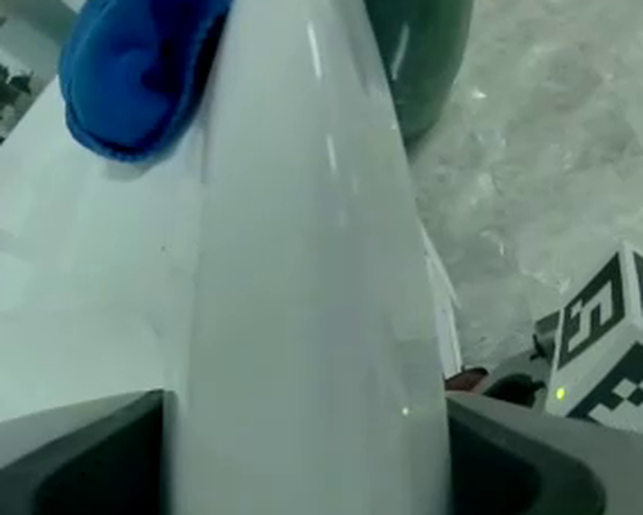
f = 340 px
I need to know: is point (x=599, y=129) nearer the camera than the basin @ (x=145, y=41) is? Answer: no
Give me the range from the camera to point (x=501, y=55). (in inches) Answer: approx. 34.0 in
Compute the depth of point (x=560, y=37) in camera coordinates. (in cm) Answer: approx. 80.9 cm
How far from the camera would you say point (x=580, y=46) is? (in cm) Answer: approx. 77.7 cm
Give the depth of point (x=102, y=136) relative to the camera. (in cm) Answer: approx. 9.5 cm
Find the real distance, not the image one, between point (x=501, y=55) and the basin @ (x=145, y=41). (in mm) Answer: approx. 1123 mm
